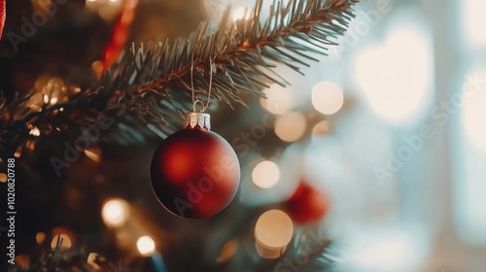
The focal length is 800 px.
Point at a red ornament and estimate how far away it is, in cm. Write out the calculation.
Position in the image: (194, 170)
Endpoints: (193, 218), (196, 113)
Apparent size = sqrt((196 - 193)**2 + (218 - 113)**2) = 105 px
Actual size ~ 6.8 cm
Depth = focal length * actual size / apparent size = 800 * 6.8 / 105 = 51.8 cm
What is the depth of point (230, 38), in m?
0.542
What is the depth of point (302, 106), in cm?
72.1
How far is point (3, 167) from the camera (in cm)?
63.9
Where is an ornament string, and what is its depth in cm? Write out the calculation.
Position in the image: (192, 85)
Endpoints: (192, 51), (200, 112)
Apparent size = sqrt((200 - 192)**2 + (112 - 51)**2) = 62 px
Actual size ~ 4.3 cm
Depth = focal length * actual size / apparent size = 800 * 4.3 / 62 = 55.5 cm
